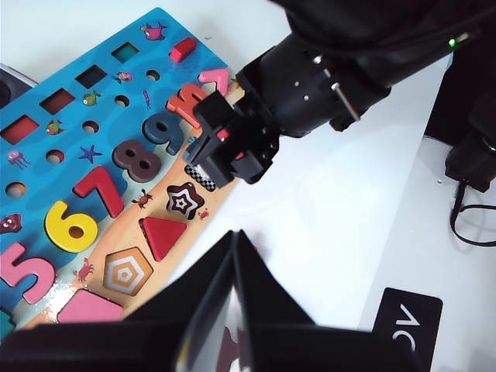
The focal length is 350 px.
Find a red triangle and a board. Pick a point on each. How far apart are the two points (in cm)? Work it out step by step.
Red triangle: at (163, 232), depth ≈ 33.3 cm
Board: at (105, 207), depth ≈ 32.6 cm
Offset in the image plane ≈ 5.7 cm
Depth offset = 33.3 − 32.6 = 0.7 cm
Straight-line distance = √(offset in the image plane² + depth offset²) = √(5.7² + 0.7²) = 5.7 cm
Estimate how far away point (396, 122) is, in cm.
51.2
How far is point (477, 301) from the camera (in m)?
0.435
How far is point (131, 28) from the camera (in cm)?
42.5
